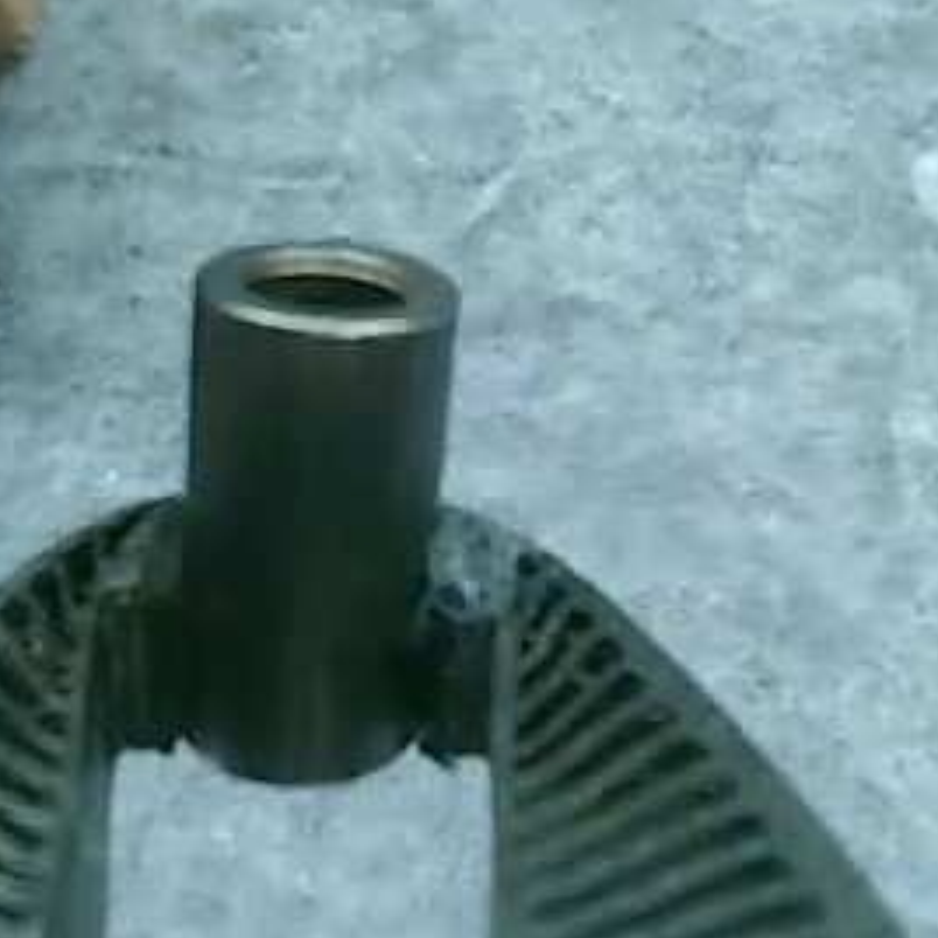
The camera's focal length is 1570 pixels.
I need the width of the dark sleeve at [320, 495]. Measure in meters. Just the number.
0.017
Measure the dark sleeve at [320, 495] for me, longest side. Measure in meters. Just the number.
0.037
Tell me how far into the scene the dark sleeve at [320, 495] sits, measured from the camera. Measure in meters. Just the number.
0.104
